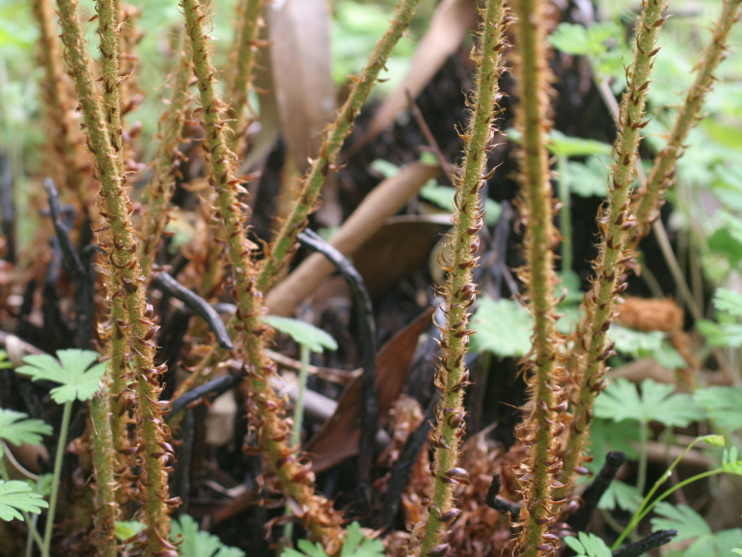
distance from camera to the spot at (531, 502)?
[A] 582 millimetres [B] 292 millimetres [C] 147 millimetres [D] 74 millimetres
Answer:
B
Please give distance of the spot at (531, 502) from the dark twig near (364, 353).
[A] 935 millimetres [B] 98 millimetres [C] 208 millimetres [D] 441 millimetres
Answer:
B
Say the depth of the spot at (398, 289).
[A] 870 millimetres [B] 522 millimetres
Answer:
B
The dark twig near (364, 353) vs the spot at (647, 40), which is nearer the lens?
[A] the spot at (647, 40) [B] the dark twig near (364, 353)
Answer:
A
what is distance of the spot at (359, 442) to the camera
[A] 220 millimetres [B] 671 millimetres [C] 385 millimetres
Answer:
C
